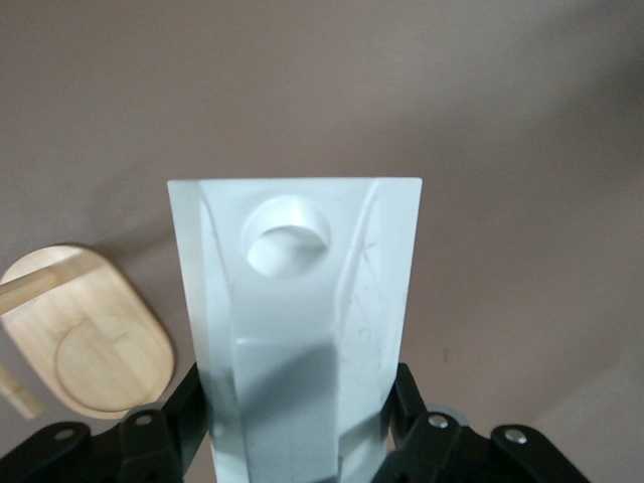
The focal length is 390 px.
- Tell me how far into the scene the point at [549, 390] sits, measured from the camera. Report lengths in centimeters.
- The camera is 57.4 cm from the point at [549, 390].
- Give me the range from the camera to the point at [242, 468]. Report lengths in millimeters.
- 142 mm or so.
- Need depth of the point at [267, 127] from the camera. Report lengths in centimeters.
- 44.9 cm, roughly.
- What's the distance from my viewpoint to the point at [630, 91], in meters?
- About 0.518 m.
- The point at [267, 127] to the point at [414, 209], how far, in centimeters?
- Best guess: 35.0 cm.
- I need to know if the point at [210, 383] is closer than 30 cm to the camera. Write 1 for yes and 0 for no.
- 1
